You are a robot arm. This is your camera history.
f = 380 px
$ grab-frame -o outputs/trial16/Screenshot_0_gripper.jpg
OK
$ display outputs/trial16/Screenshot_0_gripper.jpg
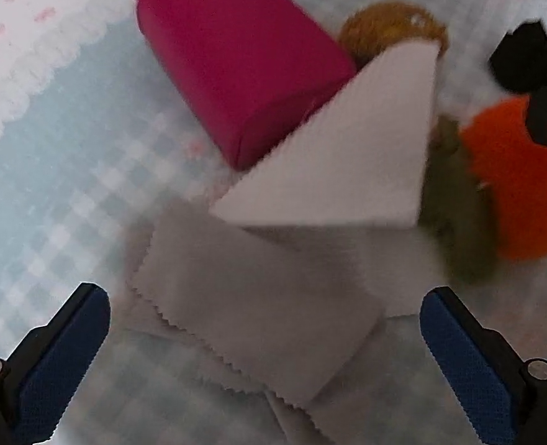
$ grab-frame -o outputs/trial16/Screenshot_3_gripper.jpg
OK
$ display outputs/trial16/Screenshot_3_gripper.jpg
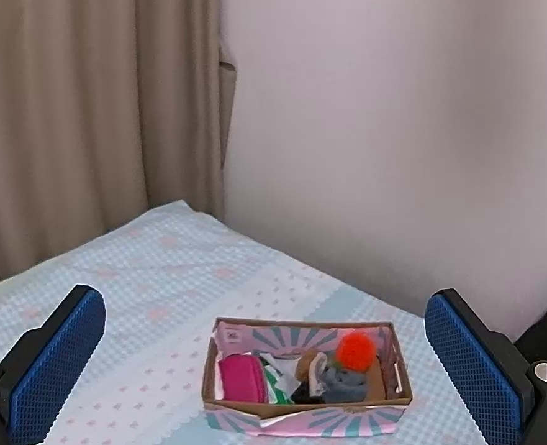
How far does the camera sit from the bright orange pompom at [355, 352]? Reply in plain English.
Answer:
The bright orange pompom at [355, 352] sits about 24.1in away.
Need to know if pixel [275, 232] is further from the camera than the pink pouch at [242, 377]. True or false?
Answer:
True.
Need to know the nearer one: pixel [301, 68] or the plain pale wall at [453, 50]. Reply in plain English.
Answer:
That's the plain pale wall at [453, 50].
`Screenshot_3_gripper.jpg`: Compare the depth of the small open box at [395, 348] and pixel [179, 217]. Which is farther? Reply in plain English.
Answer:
Looks like pixel [179, 217].
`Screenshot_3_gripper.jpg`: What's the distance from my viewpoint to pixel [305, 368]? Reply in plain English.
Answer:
Depth: 25.1in.
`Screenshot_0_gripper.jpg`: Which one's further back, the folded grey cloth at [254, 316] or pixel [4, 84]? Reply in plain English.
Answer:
It would be pixel [4, 84].
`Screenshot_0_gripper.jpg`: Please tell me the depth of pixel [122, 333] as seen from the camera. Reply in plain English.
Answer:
About 5.4in from the camera.
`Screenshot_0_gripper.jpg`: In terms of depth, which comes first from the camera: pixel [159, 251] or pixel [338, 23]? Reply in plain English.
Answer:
Closer: pixel [159, 251]
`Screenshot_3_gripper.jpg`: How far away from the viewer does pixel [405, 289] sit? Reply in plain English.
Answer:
I'd estimate 37.4in.
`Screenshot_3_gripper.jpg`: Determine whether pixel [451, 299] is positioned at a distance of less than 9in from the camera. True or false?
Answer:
True.
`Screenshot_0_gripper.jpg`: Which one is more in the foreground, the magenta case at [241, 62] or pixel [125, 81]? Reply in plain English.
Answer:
The magenta case at [241, 62] sits closer.
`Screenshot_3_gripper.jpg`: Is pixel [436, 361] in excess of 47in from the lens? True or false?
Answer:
False.
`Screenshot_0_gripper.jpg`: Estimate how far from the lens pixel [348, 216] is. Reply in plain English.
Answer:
Its depth is about 5.1in.
